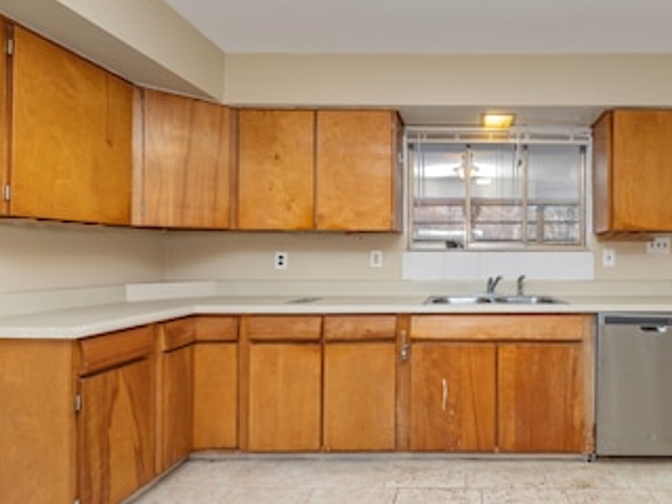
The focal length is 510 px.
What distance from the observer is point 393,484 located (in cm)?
257

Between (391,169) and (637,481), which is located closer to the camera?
(637,481)

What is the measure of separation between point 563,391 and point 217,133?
8.31 ft

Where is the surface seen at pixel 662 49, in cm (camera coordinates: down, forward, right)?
(-118, 266, 191)

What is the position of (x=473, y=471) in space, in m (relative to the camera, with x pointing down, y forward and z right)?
(1.20, 2.62, 0.77)

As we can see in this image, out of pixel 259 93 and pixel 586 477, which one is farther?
pixel 259 93

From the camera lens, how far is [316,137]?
3242 mm

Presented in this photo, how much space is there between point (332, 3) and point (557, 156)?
1.81 metres

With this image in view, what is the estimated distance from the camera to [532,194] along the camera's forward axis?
132 inches

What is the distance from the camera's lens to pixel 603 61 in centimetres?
280

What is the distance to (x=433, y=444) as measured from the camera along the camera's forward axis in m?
2.77

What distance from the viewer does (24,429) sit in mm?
2219

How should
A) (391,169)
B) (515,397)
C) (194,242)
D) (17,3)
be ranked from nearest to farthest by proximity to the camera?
(17,3)
(515,397)
(391,169)
(194,242)

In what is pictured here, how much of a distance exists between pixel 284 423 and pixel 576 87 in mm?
2592

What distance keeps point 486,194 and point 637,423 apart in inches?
68.5

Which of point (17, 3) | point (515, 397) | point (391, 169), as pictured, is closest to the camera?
point (17, 3)

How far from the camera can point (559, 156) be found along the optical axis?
3.34 meters

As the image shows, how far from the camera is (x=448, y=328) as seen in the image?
9.14 feet

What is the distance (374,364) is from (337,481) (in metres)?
0.64

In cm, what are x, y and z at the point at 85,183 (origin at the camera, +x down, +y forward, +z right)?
(-31, 270, -111)

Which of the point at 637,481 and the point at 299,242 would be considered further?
the point at 299,242

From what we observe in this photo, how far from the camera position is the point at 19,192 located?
236 centimetres

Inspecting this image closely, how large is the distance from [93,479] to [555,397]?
2.21 metres
